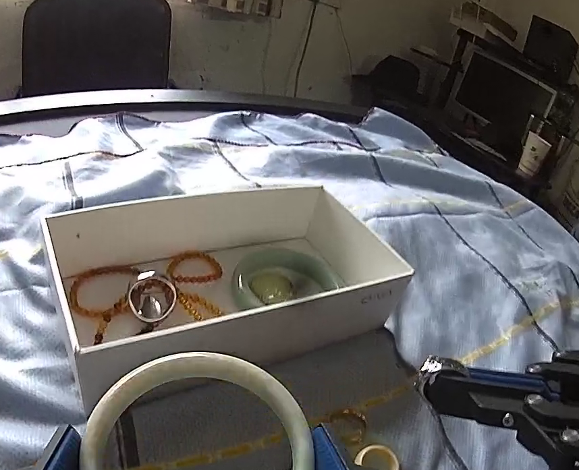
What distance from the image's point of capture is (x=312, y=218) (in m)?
0.30

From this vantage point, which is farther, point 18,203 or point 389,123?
point 389,123

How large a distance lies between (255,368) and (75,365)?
0.226 ft

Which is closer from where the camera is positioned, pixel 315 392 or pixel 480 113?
pixel 315 392

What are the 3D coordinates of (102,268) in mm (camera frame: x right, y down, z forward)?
(-107, 17, 223)

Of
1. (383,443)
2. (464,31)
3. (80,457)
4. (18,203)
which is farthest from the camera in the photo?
(464,31)

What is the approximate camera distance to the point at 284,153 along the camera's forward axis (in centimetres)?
44.7

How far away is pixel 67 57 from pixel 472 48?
154.6 cm

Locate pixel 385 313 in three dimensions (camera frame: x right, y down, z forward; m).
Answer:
(0.059, 0.045, 0.244)

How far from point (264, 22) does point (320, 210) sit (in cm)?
124.1

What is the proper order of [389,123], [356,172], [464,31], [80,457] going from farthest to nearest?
[464,31], [389,123], [356,172], [80,457]

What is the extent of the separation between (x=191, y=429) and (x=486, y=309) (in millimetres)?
255

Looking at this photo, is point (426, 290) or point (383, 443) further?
point (426, 290)

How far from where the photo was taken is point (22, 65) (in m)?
0.92

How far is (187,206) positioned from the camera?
0.24m

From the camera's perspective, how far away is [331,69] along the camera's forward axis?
1.54 m

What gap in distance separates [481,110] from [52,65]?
1.58 meters

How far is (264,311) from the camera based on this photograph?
173 millimetres

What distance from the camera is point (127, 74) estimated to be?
3.580 ft

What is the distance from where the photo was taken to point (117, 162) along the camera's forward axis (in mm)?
357

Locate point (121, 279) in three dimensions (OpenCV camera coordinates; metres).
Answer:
(-0.096, 0.024, 0.224)

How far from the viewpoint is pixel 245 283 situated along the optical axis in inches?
9.50

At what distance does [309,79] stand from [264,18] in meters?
0.31
